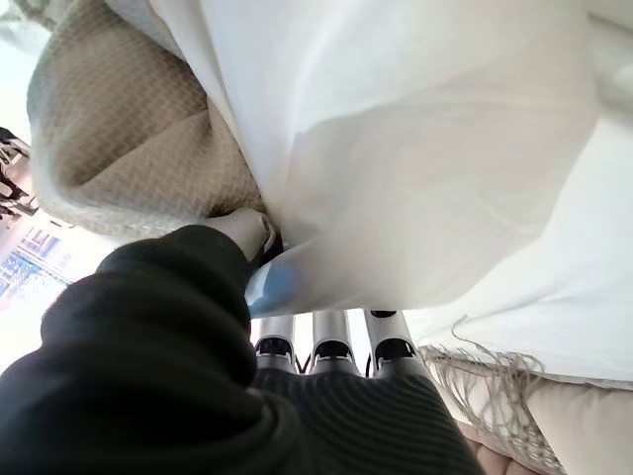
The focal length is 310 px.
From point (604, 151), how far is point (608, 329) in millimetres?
310

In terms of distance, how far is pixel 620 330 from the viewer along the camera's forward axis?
391 millimetres

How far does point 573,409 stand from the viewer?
0.621 meters

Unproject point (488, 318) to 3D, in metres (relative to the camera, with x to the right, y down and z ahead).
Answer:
(0.350, 0.183, 0.579)

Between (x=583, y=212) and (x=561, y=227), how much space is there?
1.10 inches

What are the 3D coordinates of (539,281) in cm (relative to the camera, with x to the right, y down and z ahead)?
(29.8, 7.8, 39.0)

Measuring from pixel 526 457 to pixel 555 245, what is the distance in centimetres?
87.3

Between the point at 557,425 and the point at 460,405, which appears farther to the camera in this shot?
the point at 460,405

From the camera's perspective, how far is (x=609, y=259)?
0.995 ft

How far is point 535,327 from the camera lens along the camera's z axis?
0.506 metres

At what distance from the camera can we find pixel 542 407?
27.50 inches

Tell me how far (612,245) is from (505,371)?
25.76 inches

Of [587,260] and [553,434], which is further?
[553,434]

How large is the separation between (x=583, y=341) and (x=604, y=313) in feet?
0.416

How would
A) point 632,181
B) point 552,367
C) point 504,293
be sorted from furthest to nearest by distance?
point 552,367, point 504,293, point 632,181

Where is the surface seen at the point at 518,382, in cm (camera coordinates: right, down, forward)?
(53.2, 39.5, 76.1)

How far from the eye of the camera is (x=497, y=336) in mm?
642

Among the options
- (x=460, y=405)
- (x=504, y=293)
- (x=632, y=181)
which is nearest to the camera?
(x=632, y=181)

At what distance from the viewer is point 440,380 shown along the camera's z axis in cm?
106.2

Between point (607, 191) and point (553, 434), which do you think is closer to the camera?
point (607, 191)

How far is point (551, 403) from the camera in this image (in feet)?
2.219

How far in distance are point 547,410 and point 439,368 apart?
0.394 metres

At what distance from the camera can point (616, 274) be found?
1.035 ft
